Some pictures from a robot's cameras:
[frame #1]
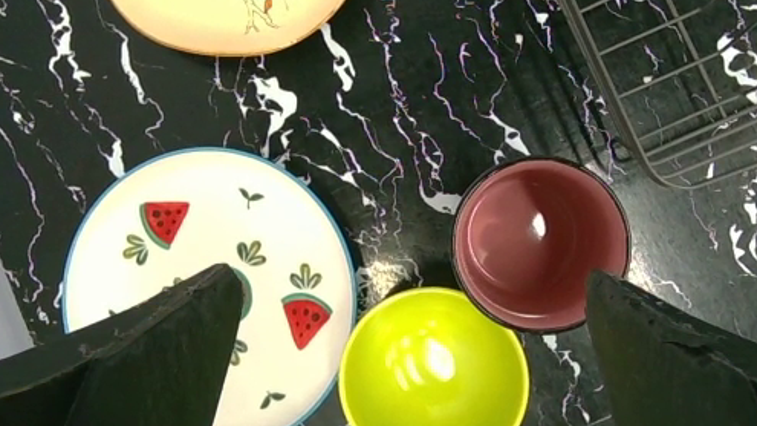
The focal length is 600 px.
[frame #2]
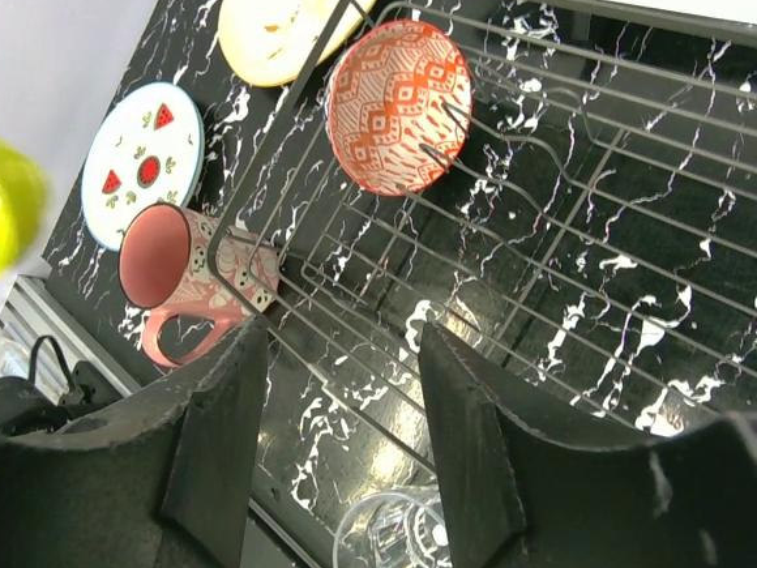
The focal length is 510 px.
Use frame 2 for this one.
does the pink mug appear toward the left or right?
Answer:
left
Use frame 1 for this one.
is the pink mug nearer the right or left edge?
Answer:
right
